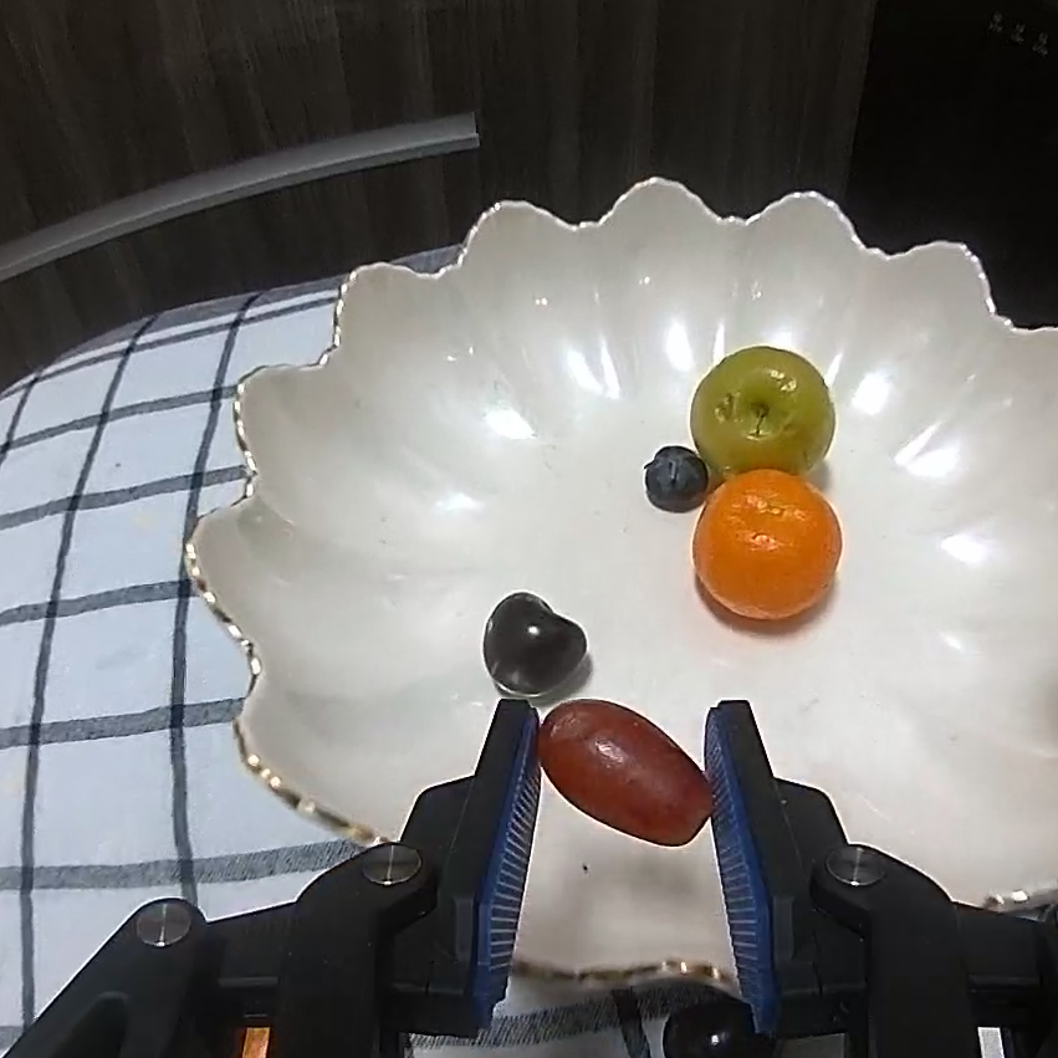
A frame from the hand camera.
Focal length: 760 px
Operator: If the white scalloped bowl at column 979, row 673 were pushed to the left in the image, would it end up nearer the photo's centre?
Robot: Yes
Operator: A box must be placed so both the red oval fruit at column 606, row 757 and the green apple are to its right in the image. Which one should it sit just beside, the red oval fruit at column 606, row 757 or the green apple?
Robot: The red oval fruit
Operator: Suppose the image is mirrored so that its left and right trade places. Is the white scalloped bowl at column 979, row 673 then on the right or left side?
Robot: Left
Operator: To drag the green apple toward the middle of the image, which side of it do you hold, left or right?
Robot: Left
